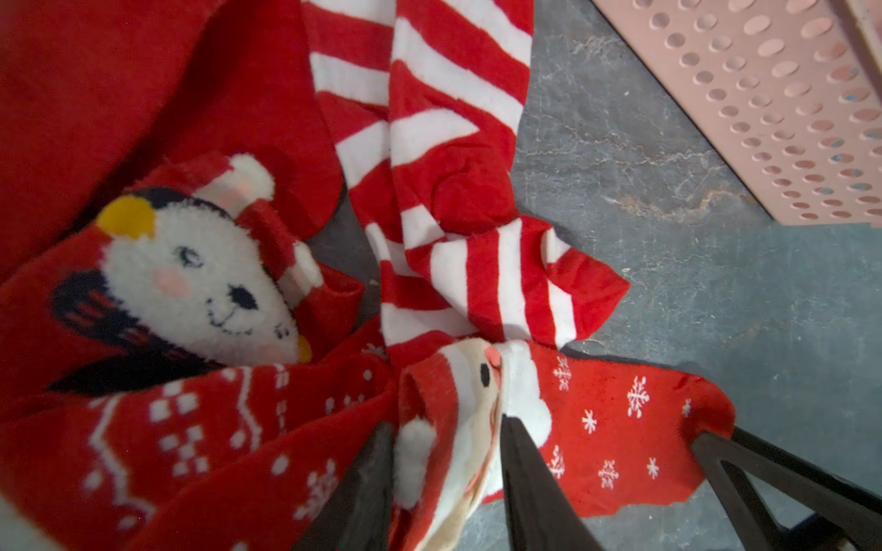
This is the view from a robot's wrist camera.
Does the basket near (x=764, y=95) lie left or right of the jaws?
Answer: right
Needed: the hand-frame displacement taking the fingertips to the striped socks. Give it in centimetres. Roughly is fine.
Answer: 0 cm to the right, 8 cm up, 8 cm forward
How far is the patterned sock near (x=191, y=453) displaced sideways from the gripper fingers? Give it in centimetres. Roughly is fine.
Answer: 6 cm to the left
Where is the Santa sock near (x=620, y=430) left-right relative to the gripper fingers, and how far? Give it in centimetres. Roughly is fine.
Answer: 11 cm to the right
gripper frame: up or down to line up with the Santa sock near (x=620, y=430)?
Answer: down
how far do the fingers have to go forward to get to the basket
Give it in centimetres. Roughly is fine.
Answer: approx. 14 cm
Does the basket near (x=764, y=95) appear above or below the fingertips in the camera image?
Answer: above
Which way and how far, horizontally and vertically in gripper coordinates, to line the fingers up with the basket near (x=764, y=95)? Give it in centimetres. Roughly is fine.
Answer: 18 cm to the right, 9 cm up
